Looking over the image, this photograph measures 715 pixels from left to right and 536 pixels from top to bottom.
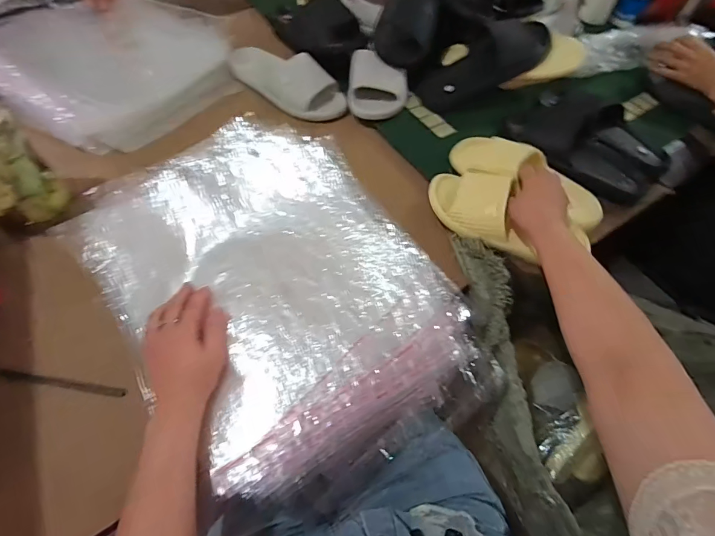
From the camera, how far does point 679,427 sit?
0.300 m

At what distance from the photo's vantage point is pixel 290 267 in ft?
1.776

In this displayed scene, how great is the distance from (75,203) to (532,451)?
0.781 meters

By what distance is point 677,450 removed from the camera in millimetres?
291

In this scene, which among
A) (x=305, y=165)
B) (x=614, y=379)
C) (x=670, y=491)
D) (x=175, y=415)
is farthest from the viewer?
(x=305, y=165)

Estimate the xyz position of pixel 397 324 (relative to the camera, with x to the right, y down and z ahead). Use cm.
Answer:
(5.1, 7.1, 49.9)

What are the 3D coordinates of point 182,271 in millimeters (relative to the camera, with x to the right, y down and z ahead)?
(-230, 5, 537)

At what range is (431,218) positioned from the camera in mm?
637

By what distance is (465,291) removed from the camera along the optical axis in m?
0.571

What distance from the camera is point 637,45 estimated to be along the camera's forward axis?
866mm

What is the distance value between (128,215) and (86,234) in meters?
0.053

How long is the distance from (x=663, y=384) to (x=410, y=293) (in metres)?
0.273

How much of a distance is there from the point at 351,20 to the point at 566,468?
914 millimetres

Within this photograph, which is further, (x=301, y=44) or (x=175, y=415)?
(x=301, y=44)

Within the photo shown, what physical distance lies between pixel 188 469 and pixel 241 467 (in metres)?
0.051

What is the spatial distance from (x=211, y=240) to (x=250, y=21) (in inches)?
23.22

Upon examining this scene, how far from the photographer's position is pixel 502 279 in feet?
1.902

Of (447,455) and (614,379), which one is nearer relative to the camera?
(614,379)

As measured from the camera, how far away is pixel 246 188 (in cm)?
59.2

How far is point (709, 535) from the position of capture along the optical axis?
9.50 inches

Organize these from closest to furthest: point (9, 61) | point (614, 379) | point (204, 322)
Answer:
point (614, 379) → point (204, 322) → point (9, 61)

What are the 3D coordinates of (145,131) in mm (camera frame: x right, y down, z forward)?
(-352, -227, 678)

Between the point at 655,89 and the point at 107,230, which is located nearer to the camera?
the point at 107,230
